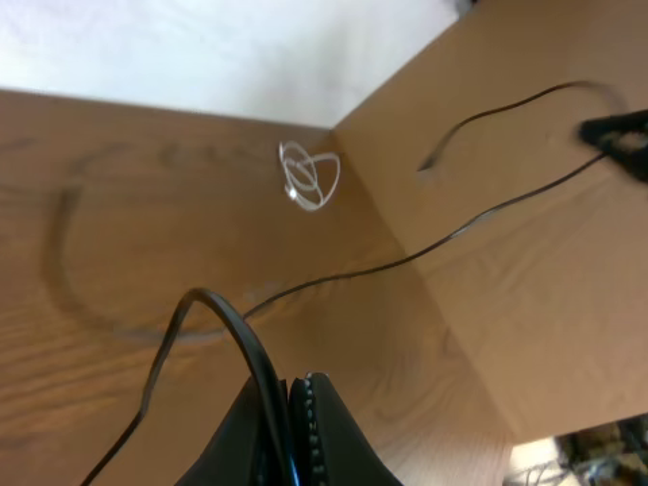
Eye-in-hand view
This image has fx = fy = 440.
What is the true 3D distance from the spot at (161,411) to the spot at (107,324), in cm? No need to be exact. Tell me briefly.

Straight line: 10 cm.

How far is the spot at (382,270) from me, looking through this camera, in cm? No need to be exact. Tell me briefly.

90 cm, roughly.

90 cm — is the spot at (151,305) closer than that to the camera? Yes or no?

yes

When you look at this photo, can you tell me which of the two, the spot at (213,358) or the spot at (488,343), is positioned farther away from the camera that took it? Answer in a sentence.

The spot at (488,343) is further.

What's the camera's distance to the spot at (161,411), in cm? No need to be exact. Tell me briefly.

About 40 cm.

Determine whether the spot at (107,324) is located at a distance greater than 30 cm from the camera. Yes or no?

yes

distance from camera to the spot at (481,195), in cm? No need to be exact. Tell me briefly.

Looks like 93 cm.

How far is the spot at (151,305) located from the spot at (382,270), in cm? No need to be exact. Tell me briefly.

53 cm or so.

